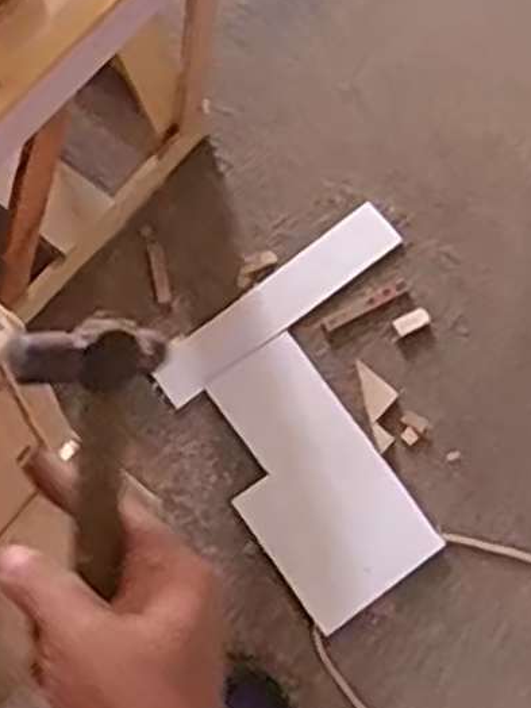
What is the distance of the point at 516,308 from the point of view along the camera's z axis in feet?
5.220

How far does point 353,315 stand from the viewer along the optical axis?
1554mm

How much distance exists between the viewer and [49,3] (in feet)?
3.376

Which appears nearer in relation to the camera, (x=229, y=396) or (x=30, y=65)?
(x=30, y=65)

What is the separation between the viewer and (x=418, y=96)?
1.713 metres

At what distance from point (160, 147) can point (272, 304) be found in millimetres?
310

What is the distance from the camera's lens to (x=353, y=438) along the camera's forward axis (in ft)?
4.831

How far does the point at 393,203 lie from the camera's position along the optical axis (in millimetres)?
1624

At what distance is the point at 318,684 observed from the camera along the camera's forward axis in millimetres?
1390

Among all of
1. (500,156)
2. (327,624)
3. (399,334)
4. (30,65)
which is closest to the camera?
(30,65)

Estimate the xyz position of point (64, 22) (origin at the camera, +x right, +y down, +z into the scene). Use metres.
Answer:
(-0.216, -0.356, 1.026)

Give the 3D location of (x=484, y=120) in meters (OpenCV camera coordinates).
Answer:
(0.377, -0.404, 1.725)

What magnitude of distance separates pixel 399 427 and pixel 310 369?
160 mm

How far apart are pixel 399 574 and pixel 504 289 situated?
0.491 metres

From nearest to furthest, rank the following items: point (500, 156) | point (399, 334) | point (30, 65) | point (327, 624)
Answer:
point (30, 65) → point (327, 624) → point (399, 334) → point (500, 156)

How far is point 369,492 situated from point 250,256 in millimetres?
421

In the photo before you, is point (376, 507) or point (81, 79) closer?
point (81, 79)

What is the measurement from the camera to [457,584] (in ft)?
4.721

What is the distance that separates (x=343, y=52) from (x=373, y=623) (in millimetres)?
969

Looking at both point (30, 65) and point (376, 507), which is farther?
point (376, 507)

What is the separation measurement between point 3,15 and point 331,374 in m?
0.749

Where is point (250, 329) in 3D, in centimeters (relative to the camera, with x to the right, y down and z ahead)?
(-2.4, -4.0, 153.7)

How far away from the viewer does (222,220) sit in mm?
1593
